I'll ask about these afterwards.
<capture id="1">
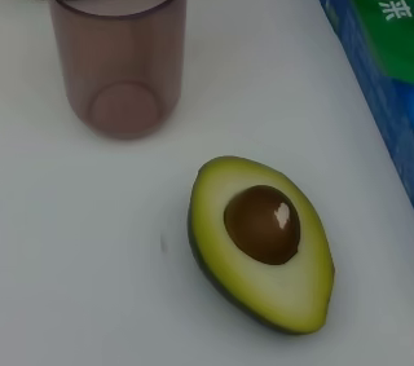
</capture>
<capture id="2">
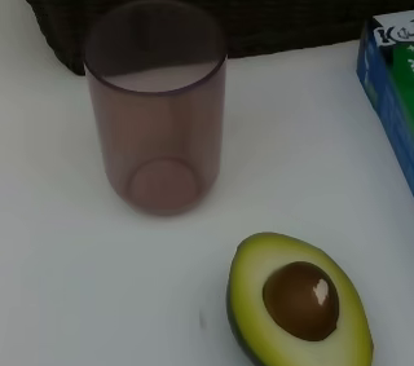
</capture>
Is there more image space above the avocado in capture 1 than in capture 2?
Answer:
No
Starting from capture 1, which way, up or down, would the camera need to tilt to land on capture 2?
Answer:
Up
